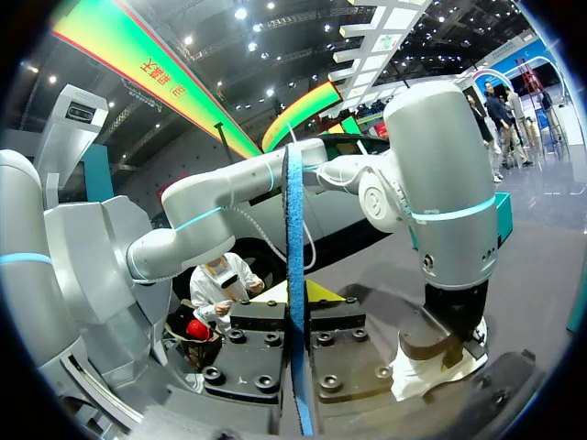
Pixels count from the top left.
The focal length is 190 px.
The picture puts the surface at (204,316) at a depth of 99.9 cm.
Relative to the camera, the surface at (239,144) sits at a depth of 617.9 cm.
Along the camera's viewing axis, the surface at (362,236) is 276.0 cm out.
Relative to the camera, the surface at (263,115) sits at a depth of 624.5 cm.
